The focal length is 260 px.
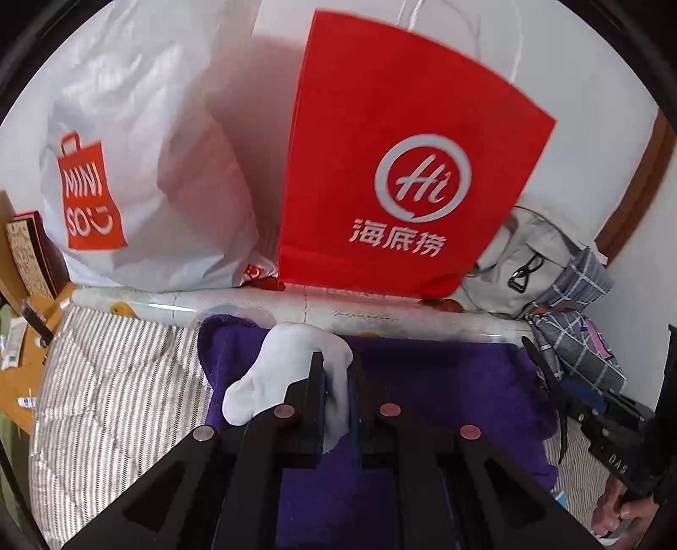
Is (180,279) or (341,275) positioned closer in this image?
(180,279)

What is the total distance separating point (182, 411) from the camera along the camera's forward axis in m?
0.185

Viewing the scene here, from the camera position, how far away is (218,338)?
0.197m

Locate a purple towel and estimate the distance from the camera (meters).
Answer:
(444, 389), 0.248 meters

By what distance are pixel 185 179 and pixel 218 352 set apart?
136 millimetres

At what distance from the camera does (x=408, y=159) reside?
18.0 centimetres

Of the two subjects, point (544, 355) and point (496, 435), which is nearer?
point (496, 435)

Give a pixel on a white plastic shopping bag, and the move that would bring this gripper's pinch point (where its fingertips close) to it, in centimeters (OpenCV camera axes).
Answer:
(148, 160), offset (-11.5, -11.7, -1.6)

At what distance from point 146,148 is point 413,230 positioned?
0.231m

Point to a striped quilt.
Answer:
(114, 380)

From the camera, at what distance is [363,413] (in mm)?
73

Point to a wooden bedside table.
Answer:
(25, 372)

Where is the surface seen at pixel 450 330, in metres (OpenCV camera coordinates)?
(0.125, 0.039, 0.260)

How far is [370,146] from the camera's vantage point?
173 mm

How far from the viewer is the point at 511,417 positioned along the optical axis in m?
0.226

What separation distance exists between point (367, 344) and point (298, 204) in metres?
0.139

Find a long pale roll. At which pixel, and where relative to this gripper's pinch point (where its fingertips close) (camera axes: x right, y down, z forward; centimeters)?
[338, 308], offset (0.4, -2.1, 11.5)

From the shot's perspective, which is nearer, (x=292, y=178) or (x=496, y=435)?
(x=292, y=178)

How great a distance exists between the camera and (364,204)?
8.47 inches

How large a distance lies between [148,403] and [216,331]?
103 mm

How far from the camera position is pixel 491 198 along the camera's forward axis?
0.672ft

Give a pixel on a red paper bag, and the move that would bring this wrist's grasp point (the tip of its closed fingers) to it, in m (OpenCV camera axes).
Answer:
(402,169), offset (0.055, -0.135, 0.056)

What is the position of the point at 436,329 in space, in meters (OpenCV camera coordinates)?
(0.106, 0.037, 0.255)
